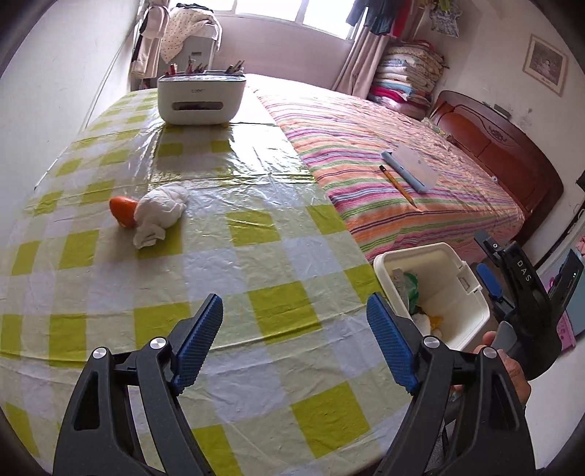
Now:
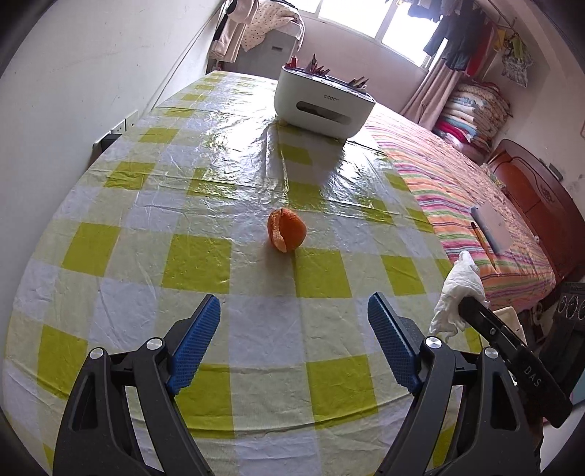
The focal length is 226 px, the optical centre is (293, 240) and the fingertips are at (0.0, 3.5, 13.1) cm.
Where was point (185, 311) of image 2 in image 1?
[68, 281]
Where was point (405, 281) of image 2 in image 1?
[252, 232]
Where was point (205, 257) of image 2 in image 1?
[83, 245]
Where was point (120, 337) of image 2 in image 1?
[37, 307]
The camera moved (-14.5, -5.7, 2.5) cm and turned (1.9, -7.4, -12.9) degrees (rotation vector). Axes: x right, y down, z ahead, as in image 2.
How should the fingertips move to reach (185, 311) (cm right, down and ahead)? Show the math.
Match in image 1: (68, 281)
Lens distortion: too large to triangulate
Depth ≈ 15.0 cm
Right of the camera ≈ -8.2 cm
Down from the camera ≈ 5.3 cm
From the fingertips = (right, down, depth) - fingertips = (-8.2, 5.3, 15.0) - (0.0, 3.5, 13.1) = (-8.2, 1.8, 1.9) cm
Between the fingers? no
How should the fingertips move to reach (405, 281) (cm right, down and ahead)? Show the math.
Match in image 1: (252, 232)
Lens distortion: too large to triangulate
Depth ≈ 24.3 cm
Right of the camera ≈ 13.4 cm
Down from the camera ≈ 4.9 cm
From the fingertips = (right, down, depth) - fingertips = (13.4, 4.9, 24.3) - (0.0, 3.5, 13.1) = (13.4, 1.4, 11.2) cm
Between the fingers? no
